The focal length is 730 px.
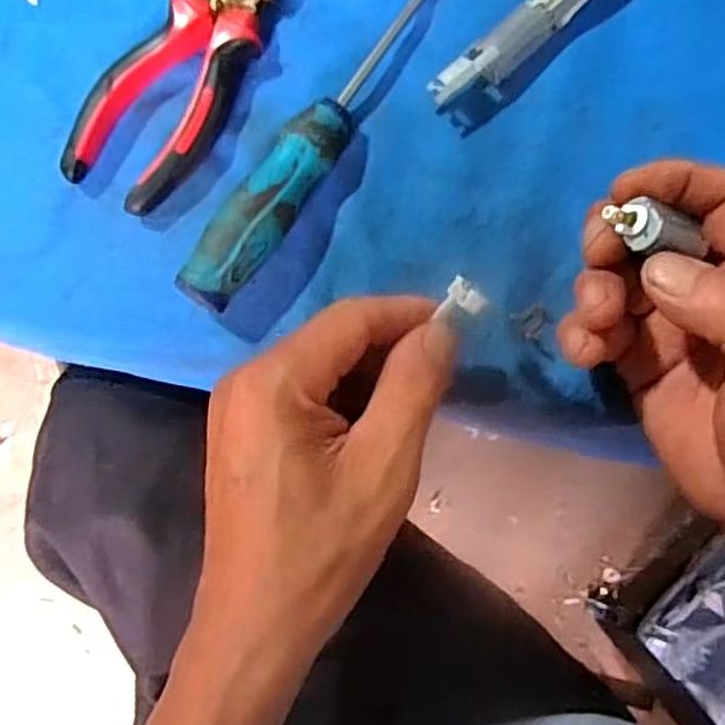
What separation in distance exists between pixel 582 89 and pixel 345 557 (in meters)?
0.232

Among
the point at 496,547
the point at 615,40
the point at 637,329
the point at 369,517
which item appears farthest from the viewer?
the point at 496,547

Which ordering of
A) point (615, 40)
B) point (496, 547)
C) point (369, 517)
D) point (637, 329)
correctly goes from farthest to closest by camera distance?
1. point (496, 547)
2. point (615, 40)
3. point (637, 329)
4. point (369, 517)

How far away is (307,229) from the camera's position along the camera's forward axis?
1.088 feet

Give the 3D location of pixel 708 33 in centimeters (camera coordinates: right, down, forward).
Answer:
(15.8, -15.1, 32.0)

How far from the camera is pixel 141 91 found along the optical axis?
33.6 centimetres

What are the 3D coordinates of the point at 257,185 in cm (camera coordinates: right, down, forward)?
(-4.5, -7.7, 31.1)

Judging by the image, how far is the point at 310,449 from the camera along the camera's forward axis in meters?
0.238

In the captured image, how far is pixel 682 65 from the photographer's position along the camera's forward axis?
0.320 m

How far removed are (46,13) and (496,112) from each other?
231 mm

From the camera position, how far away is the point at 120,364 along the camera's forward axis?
345 millimetres

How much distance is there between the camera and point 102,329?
0.344 metres

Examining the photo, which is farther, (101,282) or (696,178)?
(101,282)

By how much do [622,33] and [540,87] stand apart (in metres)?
0.045

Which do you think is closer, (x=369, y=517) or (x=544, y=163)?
(x=369, y=517)

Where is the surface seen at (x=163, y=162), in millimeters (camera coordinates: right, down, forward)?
(-89, -90, 324)

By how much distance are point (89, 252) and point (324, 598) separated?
20.3 cm

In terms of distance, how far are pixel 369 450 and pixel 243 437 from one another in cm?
4.2

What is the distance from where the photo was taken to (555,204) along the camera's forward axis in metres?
0.321

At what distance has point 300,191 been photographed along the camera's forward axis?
0.316 meters

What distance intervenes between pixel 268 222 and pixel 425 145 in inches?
3.26

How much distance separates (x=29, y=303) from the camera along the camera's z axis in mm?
347
